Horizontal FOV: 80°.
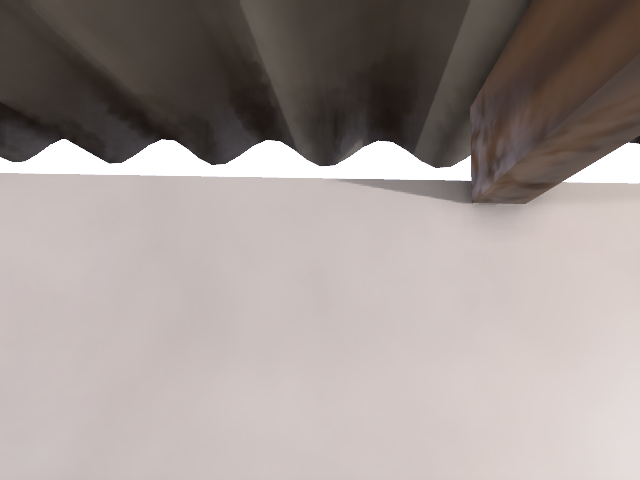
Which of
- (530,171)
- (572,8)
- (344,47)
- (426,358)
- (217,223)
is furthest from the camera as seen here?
(217,223)

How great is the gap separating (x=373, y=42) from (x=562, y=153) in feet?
0.669

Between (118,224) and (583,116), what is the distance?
0.417 m

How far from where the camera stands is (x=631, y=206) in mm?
359

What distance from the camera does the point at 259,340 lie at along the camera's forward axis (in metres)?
0.384

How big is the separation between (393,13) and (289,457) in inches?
16.76

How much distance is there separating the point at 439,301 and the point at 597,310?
0.144 metres

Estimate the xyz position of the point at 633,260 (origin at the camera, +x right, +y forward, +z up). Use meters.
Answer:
(0.294, 0.355, -0.019)

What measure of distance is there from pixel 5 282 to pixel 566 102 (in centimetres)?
53.9

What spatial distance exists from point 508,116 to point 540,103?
0.169ft

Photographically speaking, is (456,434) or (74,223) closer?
(456,434)

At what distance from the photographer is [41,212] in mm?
419

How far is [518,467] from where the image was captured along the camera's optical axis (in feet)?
1.149

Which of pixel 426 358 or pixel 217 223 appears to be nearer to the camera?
pixel 426 358

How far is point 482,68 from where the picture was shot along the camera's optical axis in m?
0.341

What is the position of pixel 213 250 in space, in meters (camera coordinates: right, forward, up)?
(-0.112, 0.396, -0.011)

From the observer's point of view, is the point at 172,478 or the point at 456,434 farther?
the point at 172,478

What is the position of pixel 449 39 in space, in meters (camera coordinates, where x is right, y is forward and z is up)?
(0.115, 0.335, 0.178)

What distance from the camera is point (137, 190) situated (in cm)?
41.0

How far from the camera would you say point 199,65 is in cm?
40.4

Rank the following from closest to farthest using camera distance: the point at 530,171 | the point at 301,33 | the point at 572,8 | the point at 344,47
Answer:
the point at 572,8 → the point at 530,171 → the point at 301,33 → the point at 344,47

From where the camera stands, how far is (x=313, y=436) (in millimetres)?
371

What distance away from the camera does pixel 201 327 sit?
0.391m
